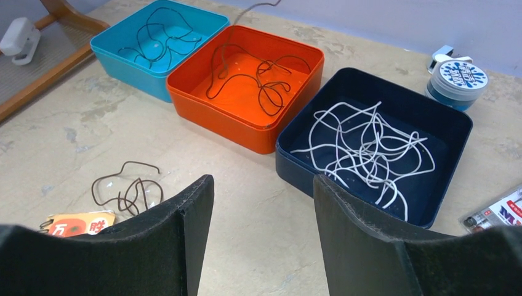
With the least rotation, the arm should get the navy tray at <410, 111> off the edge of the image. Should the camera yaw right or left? left
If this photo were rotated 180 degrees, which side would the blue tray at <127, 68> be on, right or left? right
